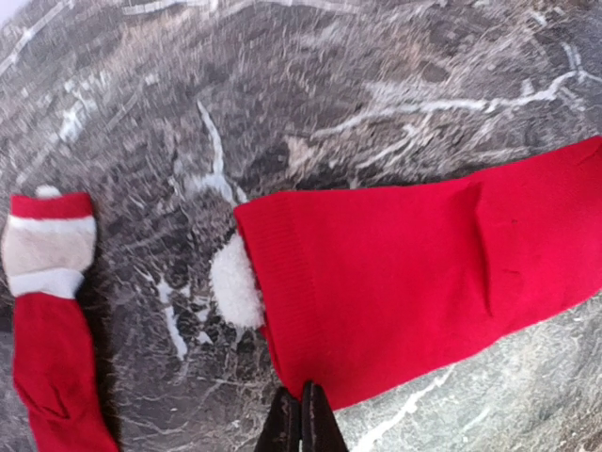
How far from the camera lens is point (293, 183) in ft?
0.475

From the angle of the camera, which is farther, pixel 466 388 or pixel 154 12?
pixel 154 12

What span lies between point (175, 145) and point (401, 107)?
0.115 m

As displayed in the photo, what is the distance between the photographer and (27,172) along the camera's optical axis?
16.8cm

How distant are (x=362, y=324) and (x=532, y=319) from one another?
91 mm

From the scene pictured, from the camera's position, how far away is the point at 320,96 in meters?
0.150

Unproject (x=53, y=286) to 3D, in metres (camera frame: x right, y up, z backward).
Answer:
(-0.127, -0.031, -0.137)

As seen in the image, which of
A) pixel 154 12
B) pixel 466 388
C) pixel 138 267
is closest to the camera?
pixel 466 388

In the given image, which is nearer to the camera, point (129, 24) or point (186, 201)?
point (186, 201)

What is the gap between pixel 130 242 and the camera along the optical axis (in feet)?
0.492

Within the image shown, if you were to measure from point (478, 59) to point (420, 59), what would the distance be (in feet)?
0.118

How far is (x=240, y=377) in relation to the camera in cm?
13.4

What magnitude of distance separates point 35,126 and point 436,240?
0.857 feet

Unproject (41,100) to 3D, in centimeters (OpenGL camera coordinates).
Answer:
(-18.7, 9.4, -17.7)

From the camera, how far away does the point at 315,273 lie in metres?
0.100

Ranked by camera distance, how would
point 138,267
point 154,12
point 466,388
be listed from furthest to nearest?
point 154,12 → point 138,267 → point 466,388

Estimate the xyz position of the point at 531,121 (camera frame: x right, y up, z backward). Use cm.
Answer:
(12.9, 5.7, -13.6)

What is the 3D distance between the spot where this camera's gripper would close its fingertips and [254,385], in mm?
51

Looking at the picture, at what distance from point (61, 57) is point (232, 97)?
0.164 m

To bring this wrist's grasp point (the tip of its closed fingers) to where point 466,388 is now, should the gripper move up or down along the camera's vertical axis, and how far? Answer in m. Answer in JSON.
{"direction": "down", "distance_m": 0.022}

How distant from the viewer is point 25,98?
18.1cm

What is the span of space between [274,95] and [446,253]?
109 mm

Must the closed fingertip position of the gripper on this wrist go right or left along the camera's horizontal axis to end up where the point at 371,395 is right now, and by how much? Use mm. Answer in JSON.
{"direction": "right", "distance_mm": 27}

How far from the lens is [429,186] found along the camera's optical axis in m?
0.127

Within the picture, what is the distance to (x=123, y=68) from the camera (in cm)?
16.9

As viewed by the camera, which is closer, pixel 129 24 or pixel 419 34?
pixel 419 34

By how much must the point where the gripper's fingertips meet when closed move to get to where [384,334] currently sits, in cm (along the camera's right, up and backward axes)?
(3.1, 1.3, -1.9)
